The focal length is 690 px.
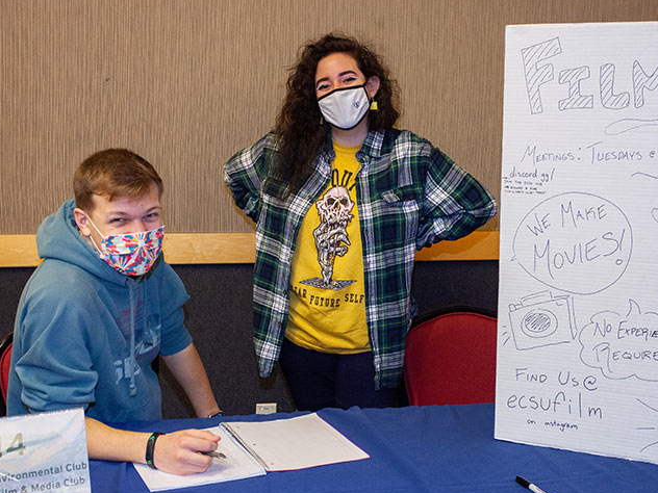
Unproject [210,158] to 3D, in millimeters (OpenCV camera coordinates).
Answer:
(-484, -361, 2835)

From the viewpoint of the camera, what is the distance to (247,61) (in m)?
2.81

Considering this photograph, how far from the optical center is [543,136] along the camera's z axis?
55.4 inches

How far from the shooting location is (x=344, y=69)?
2267mm

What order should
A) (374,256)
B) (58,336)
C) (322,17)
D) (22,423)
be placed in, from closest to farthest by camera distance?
(22,423) < (58,336) < (374,256) < (322,17)

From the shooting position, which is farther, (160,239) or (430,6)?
(430,6)

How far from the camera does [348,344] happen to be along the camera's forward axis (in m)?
2.24

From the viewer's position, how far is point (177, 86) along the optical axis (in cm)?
276

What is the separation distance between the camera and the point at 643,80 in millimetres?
1336

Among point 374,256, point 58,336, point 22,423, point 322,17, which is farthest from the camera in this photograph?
point 322,17

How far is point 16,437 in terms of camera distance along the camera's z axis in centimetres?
110

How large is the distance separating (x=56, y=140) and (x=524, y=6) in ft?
6.66

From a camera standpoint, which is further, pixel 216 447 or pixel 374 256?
pixel 374 256

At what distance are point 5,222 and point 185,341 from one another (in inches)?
48.0

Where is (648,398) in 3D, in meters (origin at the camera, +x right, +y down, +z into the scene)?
(0.64, 0.31, 1.37)

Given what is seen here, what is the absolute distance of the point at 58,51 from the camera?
2643 mm

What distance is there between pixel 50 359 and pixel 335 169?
121cm

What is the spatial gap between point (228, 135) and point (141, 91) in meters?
0.38

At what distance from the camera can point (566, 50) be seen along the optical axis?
137 centimetres

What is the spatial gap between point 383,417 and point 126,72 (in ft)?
5.89

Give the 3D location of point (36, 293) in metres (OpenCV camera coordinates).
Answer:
(-0.58, 0.09, 1.38)

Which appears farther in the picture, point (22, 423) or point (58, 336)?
point (58, 336)

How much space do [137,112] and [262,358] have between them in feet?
3.77
